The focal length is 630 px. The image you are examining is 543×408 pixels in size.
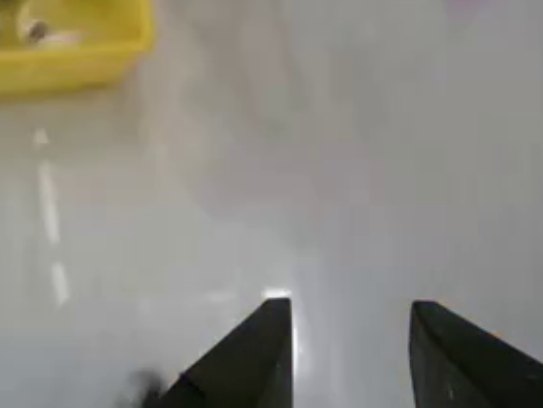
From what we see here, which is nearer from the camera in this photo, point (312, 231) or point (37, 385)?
point (37, 385)

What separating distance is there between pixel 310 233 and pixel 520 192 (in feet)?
0.399

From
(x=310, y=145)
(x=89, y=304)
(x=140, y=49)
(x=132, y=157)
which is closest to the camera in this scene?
(x=140, y=49)

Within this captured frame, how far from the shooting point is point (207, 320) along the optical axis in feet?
0.925

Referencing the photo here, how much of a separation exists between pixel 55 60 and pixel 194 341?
5.13 inches

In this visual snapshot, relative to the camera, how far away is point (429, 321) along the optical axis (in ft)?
0.311

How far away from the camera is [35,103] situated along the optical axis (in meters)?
0.291

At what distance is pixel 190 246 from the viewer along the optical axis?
28.9cm

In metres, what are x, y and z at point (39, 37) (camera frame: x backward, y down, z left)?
(-0.290, -0.075, 0.105)

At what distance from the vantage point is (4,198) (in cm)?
27.8

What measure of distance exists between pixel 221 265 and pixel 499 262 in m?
0.145

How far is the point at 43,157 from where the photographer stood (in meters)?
0.286

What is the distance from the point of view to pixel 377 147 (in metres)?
0.322

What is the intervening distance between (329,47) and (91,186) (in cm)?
14.2

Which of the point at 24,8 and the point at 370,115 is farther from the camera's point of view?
the point at 370,115

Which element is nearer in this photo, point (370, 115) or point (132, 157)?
point (132, 157)

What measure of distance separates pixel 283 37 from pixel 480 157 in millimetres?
123

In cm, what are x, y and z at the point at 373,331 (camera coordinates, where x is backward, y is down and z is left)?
(-29.6, 6.1, -4.9)

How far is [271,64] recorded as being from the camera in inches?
12.67

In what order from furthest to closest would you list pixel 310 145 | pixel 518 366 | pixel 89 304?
pixel 310 145
pixel 89 304
pixel 518 366

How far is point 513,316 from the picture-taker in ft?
1.027

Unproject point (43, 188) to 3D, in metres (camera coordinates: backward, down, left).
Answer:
(-0.282, -0.007, 0.101)

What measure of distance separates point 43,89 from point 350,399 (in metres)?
0.200
